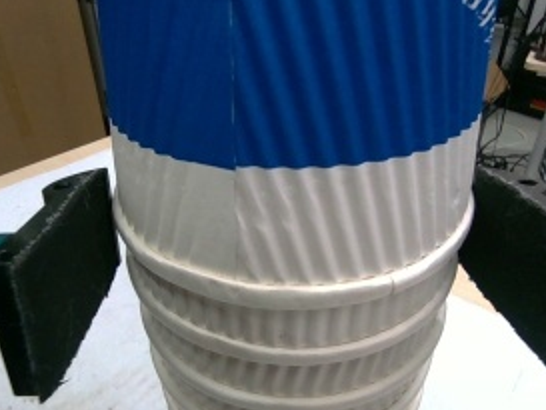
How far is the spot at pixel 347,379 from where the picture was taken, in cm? Approximately 7.4 cm.
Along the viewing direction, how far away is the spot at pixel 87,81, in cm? 198.2 cm from the camera.
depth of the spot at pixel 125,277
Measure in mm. Estimated at 462 mm.
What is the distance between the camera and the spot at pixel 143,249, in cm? Maybe 7.0 cm.
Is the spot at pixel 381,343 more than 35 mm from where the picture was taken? yes
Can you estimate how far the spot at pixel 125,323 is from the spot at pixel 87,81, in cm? Straight line: 186.1 cm.
